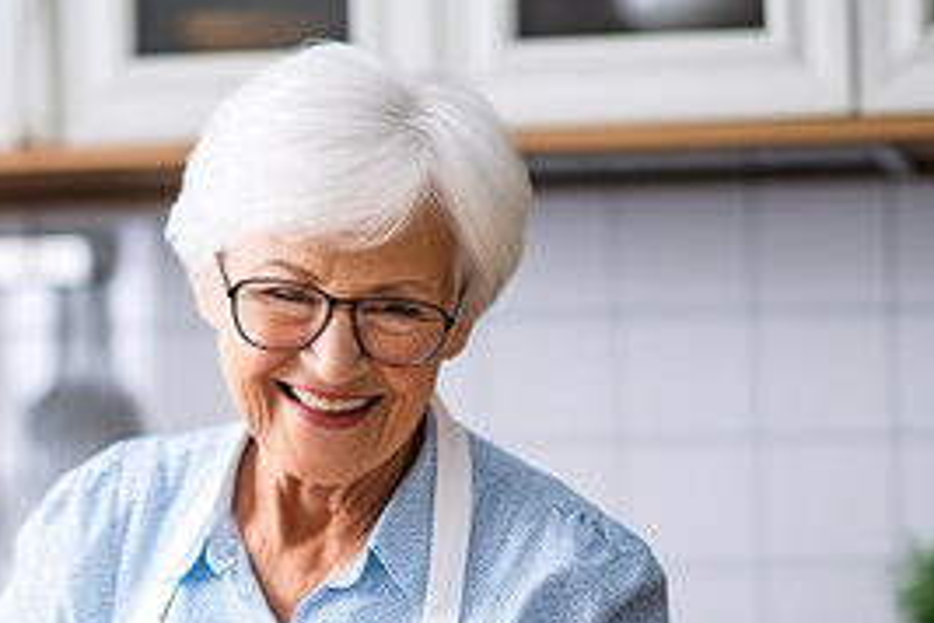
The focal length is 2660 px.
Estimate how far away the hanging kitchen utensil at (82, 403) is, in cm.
321.5
